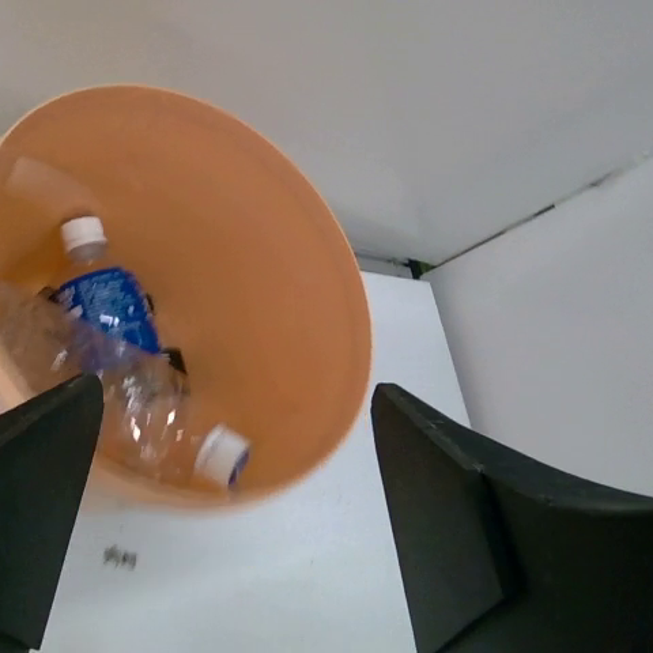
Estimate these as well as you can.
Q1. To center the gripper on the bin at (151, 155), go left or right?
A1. left

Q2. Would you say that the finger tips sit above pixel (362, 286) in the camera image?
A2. no

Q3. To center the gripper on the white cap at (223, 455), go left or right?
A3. left

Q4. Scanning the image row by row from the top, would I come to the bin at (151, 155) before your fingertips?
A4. yes

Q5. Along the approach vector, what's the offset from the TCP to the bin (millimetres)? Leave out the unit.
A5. 228

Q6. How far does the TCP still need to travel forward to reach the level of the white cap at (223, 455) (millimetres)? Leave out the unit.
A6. 58

